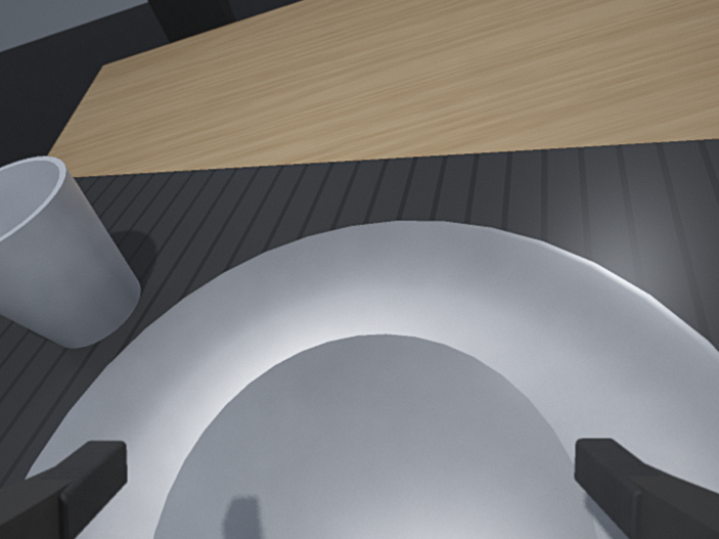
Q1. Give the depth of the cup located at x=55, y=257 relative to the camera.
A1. Roughly 21.0 centimetres.

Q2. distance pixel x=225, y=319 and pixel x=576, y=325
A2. roughly 15.0 centimetres

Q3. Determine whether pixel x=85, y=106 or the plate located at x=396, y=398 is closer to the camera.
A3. The plate located at x=396, y=398 is closest.

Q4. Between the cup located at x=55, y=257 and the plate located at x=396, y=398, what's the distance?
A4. 16.2 centimetres

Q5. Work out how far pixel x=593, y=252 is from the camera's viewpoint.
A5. The camera is 20.9 centimetres from pixel x=593, y=252.

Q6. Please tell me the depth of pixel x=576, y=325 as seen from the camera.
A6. The camera is 17.3 centimetres from pixel x=576, y=325.

